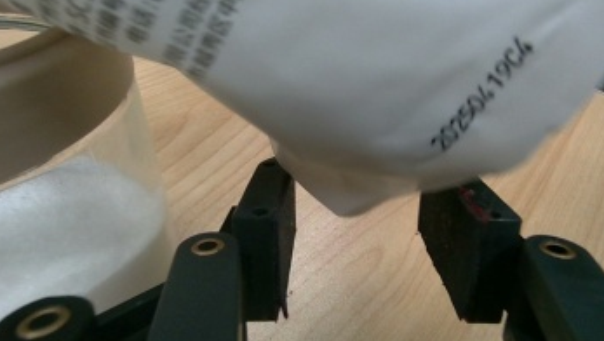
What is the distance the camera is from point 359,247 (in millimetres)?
153

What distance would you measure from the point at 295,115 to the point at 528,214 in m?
0.156

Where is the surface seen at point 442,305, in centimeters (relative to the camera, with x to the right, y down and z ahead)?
(5.2, 5.0, 13.6)

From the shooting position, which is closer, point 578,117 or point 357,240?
point 357,240

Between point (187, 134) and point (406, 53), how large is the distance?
16.7 cm

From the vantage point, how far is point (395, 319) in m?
0.131

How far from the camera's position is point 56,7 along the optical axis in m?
0.063

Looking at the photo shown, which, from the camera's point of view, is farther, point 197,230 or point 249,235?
point 197,230

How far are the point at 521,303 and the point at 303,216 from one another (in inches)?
4.09

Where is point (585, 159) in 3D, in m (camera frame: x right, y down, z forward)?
(0.165, -0.007, 0.210)

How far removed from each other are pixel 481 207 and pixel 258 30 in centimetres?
5.3

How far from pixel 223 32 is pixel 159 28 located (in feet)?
0.035

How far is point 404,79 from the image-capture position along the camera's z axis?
0.052m

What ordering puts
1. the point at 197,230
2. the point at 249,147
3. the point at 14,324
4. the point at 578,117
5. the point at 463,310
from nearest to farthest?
the point at 14,324, the point at 463,310, the point at 197,230, the point at 249,147, the point at 578,117

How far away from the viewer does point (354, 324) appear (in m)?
0.129

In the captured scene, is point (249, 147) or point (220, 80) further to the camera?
point (249, 147)

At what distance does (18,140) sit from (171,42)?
2.9 centimetres

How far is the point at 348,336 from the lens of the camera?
12.6cm

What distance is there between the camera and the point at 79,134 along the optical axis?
0.072m

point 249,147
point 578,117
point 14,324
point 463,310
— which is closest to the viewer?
point 14,324

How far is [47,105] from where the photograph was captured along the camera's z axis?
6.5 centimetres

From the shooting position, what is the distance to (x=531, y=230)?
16.5 cm

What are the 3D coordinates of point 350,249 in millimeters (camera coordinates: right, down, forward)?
(20, 32, 152)
